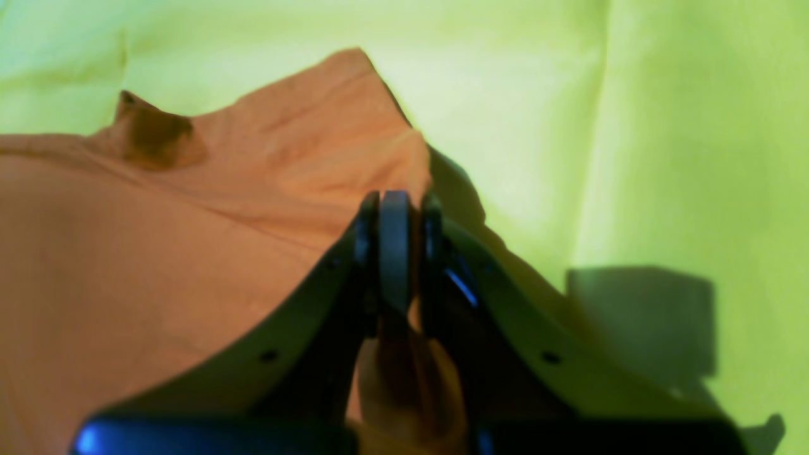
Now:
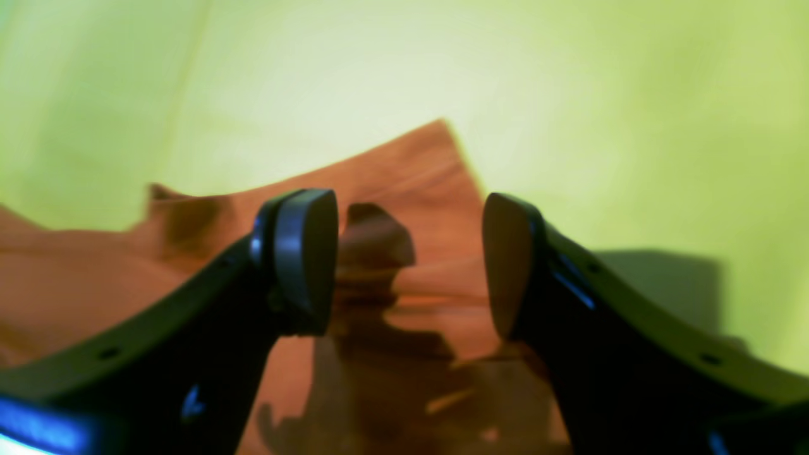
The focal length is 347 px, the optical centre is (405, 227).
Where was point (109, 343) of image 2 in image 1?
on the gripper
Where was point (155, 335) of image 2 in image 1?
on the gripper
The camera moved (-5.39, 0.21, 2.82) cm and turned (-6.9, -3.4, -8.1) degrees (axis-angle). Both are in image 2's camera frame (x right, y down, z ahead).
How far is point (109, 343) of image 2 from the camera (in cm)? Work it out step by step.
Match in image 1: it moves with the camera, so can't triangulate
Depth by eye ≈ 5.3 cm
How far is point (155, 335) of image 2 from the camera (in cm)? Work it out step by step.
Match in image 1: it moves with the camera, so can't triangulate
Depth by eye ≈ 5.5 cm
